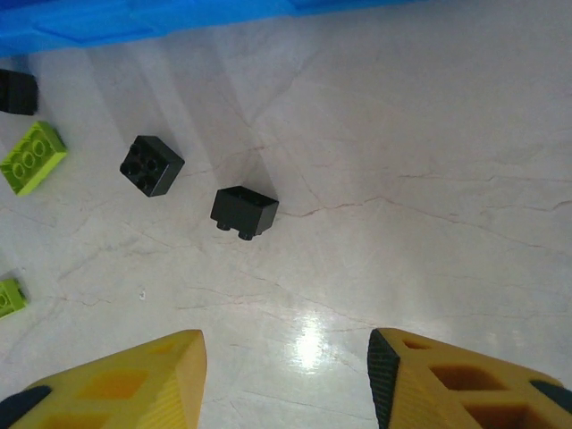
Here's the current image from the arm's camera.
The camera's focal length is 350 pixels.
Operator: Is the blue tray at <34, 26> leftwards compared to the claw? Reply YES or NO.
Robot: YES
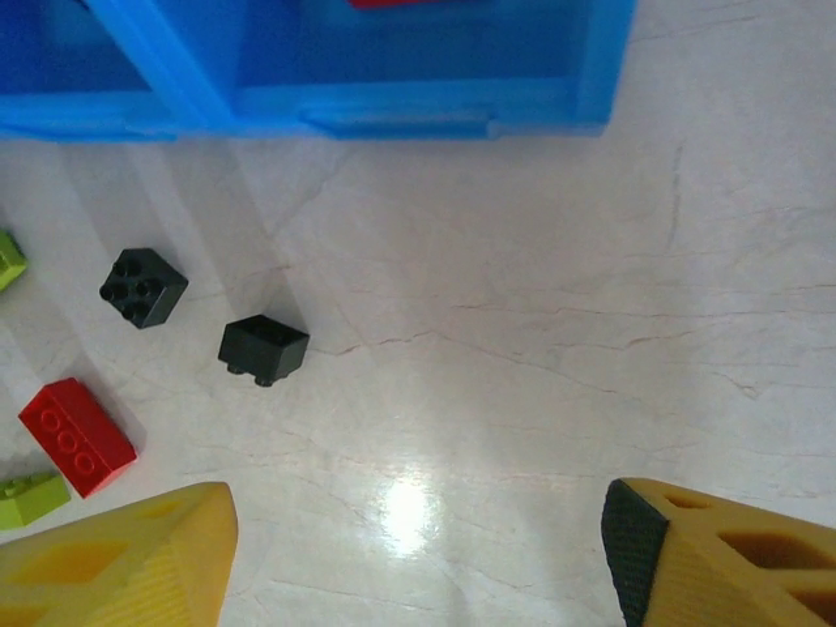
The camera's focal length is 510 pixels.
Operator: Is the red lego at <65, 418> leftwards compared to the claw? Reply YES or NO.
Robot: YES
